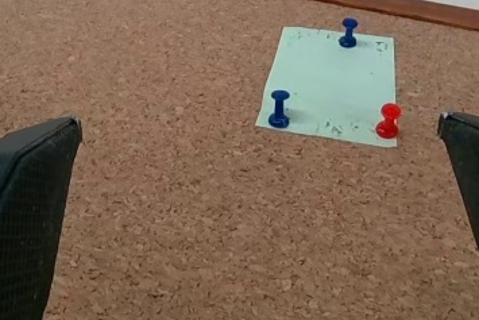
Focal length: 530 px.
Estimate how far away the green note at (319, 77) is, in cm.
21.5
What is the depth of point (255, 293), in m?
0.14
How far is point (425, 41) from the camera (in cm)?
24.5
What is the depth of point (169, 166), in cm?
18.2
